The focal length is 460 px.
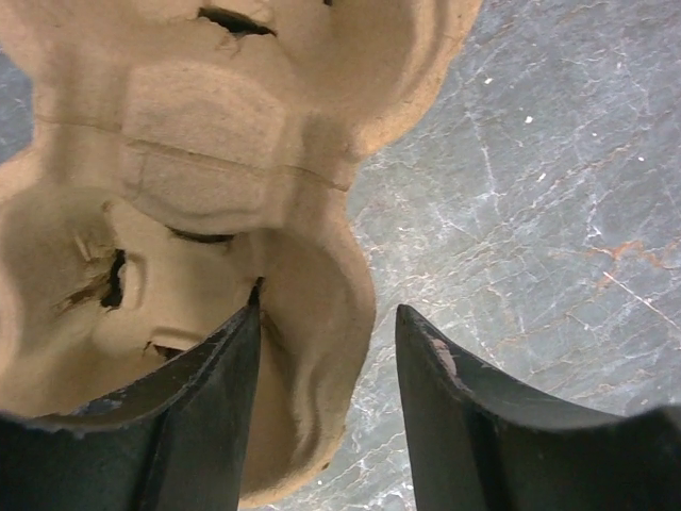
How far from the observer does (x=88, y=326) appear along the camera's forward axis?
0.15 m

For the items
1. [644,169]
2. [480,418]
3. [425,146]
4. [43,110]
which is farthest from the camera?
[644,169]

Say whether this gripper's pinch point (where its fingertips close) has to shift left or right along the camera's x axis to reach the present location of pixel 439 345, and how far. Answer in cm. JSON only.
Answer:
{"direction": "right", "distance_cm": 2.8}

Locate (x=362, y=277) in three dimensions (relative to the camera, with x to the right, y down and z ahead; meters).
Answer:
(0.005, 0.006, 0.117)

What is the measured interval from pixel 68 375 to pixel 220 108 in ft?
0.33

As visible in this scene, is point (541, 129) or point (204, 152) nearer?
point (204, 152)

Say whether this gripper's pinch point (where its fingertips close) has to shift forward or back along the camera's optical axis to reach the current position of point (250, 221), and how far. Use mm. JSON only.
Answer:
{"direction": "back", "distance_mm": 39}

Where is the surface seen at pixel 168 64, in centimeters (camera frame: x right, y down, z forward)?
(-3.6, -4.0, 9.5)

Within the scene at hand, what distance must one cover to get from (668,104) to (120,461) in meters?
0.25

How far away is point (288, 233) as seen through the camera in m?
0.12

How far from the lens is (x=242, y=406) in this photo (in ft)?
0.37

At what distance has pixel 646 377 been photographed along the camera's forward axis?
266 millimetres

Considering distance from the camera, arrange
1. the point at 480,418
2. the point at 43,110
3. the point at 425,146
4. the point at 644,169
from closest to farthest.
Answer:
the point at 480,418, the point at 43,110, the point at 425,146, the point at 644,169

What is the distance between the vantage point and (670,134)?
215 millimetres

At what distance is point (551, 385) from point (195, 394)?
0.758ft

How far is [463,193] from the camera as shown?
206mm

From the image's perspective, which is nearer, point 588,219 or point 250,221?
point 250,221

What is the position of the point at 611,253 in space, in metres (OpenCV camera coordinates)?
(0.136, -0.001, 0.232)

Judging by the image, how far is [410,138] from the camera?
0.19 meters

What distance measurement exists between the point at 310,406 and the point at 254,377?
0.058 feet

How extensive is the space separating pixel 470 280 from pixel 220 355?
152 millimetres

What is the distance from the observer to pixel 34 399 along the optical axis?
0.420ft

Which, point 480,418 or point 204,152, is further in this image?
point 204,152

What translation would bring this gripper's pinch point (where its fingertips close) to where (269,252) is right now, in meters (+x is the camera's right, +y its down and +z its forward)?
(-0.018, -0.020, 0.001)

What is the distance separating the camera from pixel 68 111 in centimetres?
9.4

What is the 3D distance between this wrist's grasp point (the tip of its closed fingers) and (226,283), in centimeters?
3.7

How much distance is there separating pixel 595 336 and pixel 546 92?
13.4cm
